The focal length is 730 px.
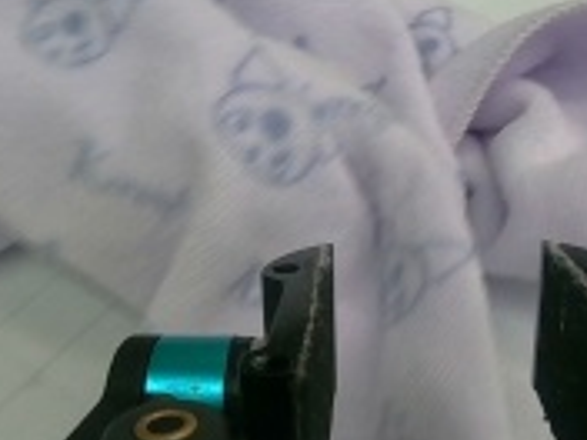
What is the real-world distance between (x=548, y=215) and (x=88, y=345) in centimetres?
12.0

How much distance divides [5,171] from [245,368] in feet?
0.40

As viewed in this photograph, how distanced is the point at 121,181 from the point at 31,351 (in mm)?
55

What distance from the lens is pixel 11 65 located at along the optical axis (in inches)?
6.91

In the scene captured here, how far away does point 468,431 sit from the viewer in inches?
3.96

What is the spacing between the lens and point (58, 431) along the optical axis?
17.3 centimetres

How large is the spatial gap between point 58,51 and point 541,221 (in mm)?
119

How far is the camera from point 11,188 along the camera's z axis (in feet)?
0.58

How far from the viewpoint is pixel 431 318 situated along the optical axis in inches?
4.30

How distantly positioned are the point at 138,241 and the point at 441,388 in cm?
8.8

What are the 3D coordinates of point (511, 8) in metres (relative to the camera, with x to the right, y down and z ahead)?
(0.084, -0.081, 0.278)

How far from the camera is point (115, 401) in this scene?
7.6 centimetres

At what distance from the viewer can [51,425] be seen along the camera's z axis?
6.88 inches

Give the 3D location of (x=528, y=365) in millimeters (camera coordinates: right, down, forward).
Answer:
(60, 37, 177)

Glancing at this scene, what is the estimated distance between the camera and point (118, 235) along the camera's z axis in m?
0.17

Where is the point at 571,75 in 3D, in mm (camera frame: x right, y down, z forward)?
(70, -36, 180)

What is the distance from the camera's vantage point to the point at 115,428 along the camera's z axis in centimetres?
6.8
